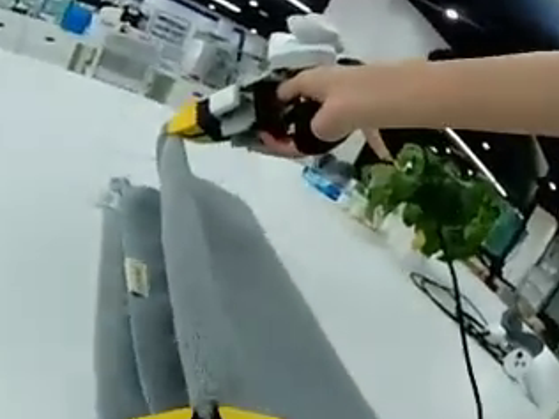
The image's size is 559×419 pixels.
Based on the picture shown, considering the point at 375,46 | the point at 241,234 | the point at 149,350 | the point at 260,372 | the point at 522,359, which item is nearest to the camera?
the point at 149,350

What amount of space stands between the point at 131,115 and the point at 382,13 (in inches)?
134.34

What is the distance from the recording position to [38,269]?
211mm

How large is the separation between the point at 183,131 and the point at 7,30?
258.4 cm

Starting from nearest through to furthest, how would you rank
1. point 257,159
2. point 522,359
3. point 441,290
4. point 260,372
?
point 260,372, point 522,359, point 441,290, point 257,159

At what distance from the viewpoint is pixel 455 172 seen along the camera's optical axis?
0.86m

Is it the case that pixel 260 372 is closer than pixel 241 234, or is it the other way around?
pixel 260 372

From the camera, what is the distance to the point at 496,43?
3.30m

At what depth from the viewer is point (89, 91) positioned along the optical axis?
2.608 feet

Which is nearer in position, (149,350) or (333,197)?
(149,350)

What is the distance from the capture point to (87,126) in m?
0.54

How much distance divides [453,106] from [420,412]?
282 mm

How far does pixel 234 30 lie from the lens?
240.89 inches

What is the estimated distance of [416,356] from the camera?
0.44 metres

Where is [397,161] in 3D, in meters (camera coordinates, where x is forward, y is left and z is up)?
(0.996, -0.326, 0.133)

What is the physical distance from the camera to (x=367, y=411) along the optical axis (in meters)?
0.25

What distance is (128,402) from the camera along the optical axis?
165 mm

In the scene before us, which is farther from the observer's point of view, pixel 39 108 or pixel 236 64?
pixel 236 64

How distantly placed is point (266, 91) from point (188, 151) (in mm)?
417

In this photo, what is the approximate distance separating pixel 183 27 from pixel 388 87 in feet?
21.53

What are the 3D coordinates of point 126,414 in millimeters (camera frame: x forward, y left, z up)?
(157, 74, -103)

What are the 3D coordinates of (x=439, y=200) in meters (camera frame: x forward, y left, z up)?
(0.841, -0.384, 0.026)

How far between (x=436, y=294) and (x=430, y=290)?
0.079 feet
